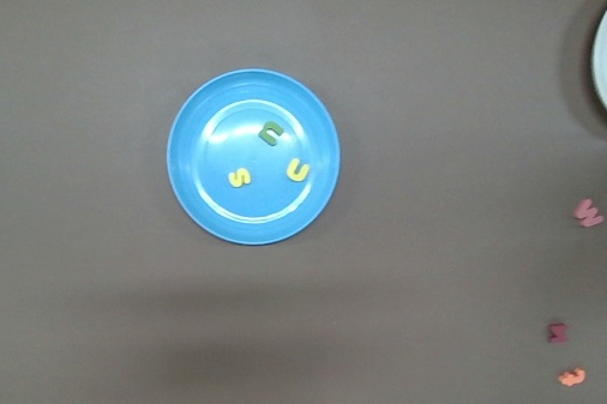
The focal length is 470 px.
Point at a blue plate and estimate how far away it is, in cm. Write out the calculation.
Location: (252, 152)
Edge pixels: (253, 70), (253, 243)
Apparent size = 243 - 70 = 173 px
True size ≈ 19.7 cm
Depth = focal length * true size / apparent size = 470 * 19.7 / 173 = 53.5 cm
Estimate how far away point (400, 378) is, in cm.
61.2
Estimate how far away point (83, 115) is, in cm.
54.2
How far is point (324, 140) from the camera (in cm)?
54.0
